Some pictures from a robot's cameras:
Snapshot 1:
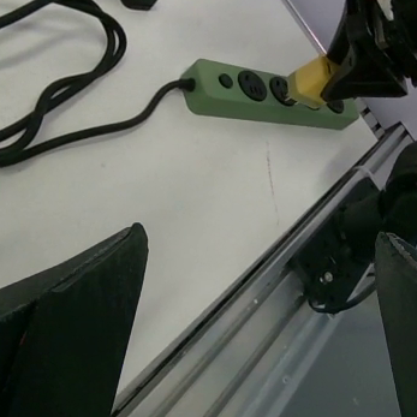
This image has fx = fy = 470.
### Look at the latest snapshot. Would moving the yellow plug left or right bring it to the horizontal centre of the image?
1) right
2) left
2) left

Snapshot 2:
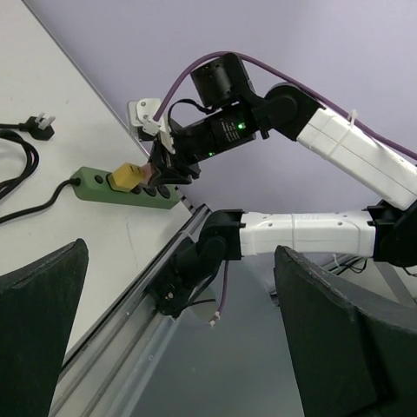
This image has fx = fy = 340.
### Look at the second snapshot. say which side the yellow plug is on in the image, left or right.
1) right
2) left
2) left

